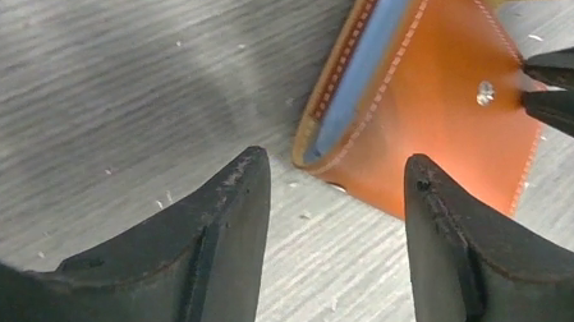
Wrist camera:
- end effector advance needed to reach the bluish card at (354, 60): 3.1cm.
- the bluish card at (354, 60) sideways correction: Right: 0.6cm.
